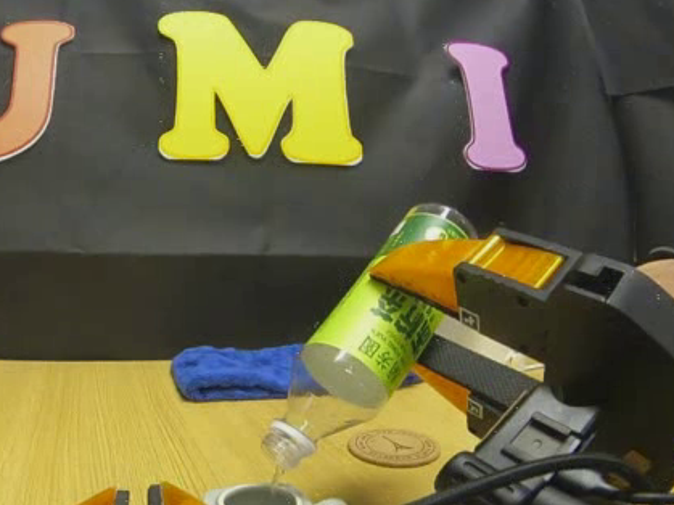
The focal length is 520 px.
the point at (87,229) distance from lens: 651mm
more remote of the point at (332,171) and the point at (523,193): the point at (523,193)
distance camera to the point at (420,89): 900mm
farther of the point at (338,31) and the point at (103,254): the point at (338,31)
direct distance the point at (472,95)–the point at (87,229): 737mm
